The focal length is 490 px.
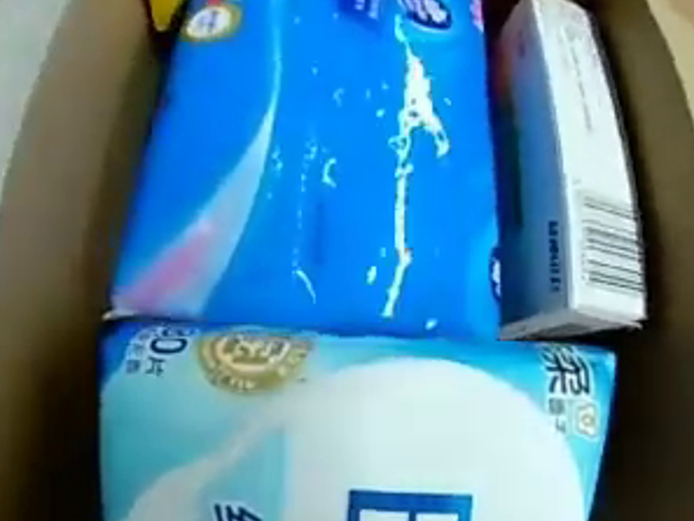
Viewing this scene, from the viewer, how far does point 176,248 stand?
0.106 m

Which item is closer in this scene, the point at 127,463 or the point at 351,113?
the point at 127,463

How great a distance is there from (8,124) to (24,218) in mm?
131

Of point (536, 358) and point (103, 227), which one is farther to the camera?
point (103, 227)

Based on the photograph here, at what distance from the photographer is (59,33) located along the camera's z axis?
8.2 cm

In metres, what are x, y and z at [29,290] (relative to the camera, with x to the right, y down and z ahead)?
(-0.062, 0.003, 0.082)

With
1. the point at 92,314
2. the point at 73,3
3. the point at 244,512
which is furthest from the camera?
the point at 92,314

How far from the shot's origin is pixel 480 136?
0.133 metres

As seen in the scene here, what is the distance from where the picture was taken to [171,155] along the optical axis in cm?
11.2

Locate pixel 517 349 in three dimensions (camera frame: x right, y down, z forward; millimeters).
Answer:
(28, 14, 77)

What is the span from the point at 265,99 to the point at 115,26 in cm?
4.6

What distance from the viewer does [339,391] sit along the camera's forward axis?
6.8 centimetres

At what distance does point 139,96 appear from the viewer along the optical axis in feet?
0.435

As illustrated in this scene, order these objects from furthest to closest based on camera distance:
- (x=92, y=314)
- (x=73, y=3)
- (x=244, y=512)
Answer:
(x=92, y=314), (x=73, y=3), (x=244, y=512)

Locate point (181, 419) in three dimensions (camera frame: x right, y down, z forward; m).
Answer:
(-0.025, 0.023, 0.068)

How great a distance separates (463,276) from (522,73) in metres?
0.079

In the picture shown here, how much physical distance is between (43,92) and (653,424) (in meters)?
0.161

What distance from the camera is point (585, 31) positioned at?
0.143m

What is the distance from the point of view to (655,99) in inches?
4.82

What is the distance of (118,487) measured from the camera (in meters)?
0.064

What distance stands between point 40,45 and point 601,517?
285mm

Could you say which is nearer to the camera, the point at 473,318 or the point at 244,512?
the point at 244,512

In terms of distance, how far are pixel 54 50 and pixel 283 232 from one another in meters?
0.066
